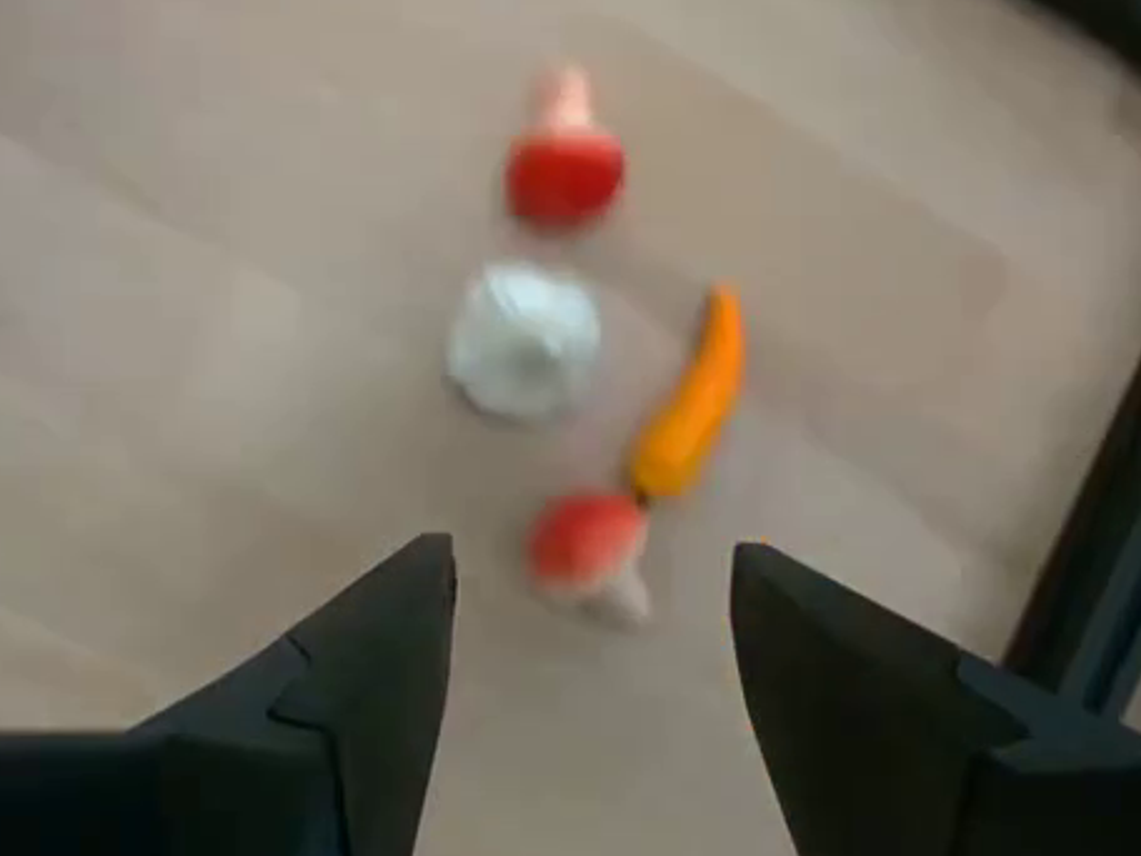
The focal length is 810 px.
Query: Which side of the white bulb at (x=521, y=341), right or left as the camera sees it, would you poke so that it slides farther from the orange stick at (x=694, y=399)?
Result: Right.
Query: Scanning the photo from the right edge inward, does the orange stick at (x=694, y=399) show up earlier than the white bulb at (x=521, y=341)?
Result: Yes.
